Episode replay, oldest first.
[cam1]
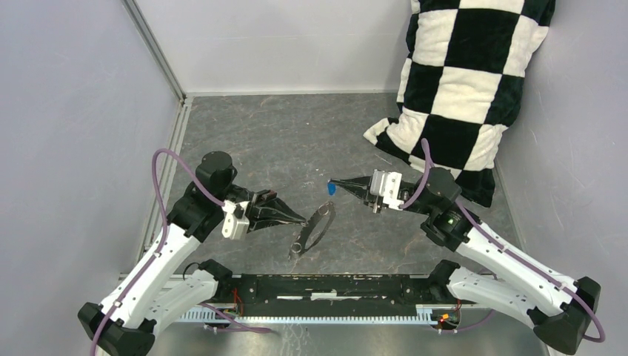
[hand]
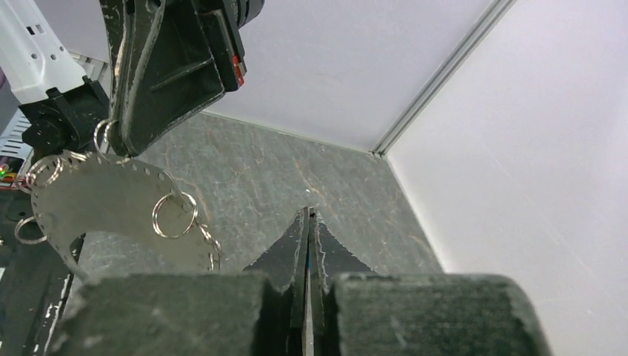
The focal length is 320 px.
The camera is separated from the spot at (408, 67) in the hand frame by 0.839 meters.
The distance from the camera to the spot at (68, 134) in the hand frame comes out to 0.381 meters.
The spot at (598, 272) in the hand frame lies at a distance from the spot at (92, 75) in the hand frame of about 0.992 meters.
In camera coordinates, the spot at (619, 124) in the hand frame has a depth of 0.545 meters.
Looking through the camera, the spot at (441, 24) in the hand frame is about 0.767 meters away.
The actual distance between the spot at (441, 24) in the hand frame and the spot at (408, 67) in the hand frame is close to 0.123 meters.
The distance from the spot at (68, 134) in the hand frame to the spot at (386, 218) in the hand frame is 0.635 meters.
